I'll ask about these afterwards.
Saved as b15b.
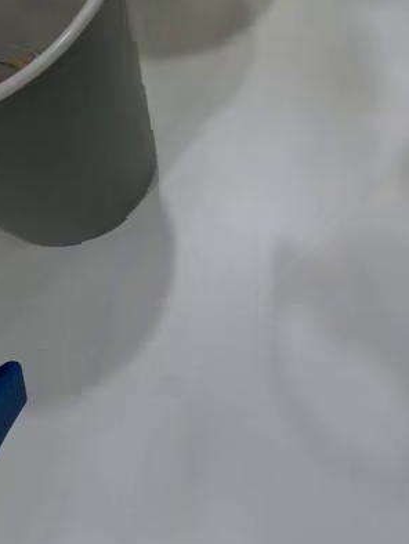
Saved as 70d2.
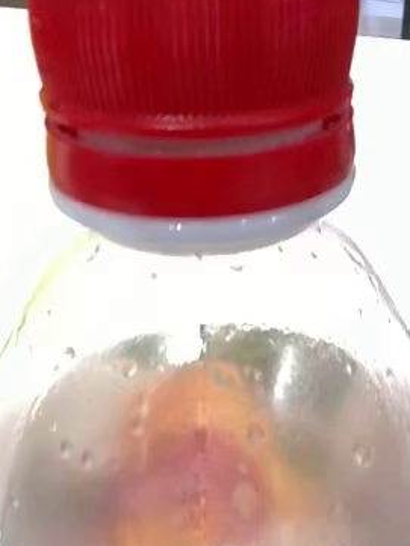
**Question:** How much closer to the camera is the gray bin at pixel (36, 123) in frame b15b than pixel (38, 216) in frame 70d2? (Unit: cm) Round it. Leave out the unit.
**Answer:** 13

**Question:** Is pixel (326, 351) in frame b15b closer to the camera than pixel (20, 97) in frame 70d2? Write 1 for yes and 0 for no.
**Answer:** 1

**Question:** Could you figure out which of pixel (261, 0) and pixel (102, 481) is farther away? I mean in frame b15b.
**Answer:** pixel (261, 0)

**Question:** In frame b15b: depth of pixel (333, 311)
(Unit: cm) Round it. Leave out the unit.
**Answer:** 41

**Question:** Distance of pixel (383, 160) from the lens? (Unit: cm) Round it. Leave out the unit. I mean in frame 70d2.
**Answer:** 46

